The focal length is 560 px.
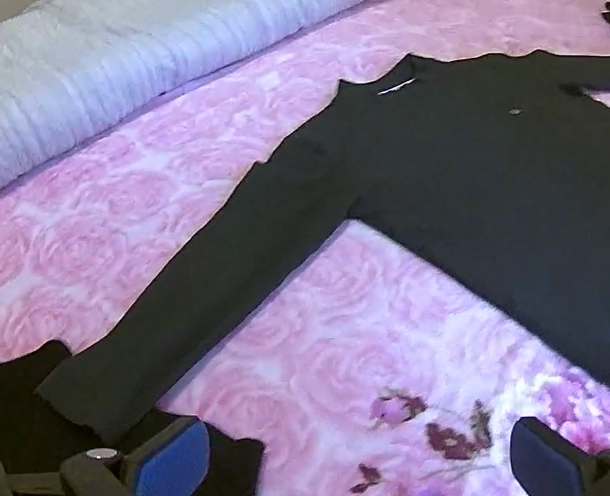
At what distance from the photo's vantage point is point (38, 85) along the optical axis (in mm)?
784

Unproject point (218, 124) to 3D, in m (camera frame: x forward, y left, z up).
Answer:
(0.838, 0.135, 0.191)

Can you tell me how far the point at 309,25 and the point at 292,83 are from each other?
0.777 ft

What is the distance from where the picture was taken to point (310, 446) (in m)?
0.43

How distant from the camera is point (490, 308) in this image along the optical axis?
1.736 ft

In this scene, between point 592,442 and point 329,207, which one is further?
point 329,207

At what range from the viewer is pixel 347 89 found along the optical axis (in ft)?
2.86

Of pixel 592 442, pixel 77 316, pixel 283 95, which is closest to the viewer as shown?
pixel 592 442

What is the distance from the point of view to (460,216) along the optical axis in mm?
635

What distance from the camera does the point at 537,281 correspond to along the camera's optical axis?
54.6cm

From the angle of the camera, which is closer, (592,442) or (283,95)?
(592,442)

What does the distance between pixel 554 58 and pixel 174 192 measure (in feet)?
2.44

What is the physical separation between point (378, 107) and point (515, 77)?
272 mm

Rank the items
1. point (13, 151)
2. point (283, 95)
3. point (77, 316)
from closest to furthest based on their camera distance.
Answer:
point (77, 316), point (13, 151), point (283, 95)

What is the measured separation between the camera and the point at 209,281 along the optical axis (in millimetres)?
582

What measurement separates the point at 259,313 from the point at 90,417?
196 millimetres

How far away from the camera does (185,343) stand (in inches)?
20.54

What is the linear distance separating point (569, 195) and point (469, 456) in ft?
1.31

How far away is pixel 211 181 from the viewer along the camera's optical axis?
72.8 cm

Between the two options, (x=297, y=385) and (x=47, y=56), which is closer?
(x=297, y=385)

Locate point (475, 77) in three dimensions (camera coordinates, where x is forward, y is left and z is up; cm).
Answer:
(90.2, -29.0, 30.1)

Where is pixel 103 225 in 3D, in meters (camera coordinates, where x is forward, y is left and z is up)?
(0.672, 0.255, 0.031)

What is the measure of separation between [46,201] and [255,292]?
1.199 feet
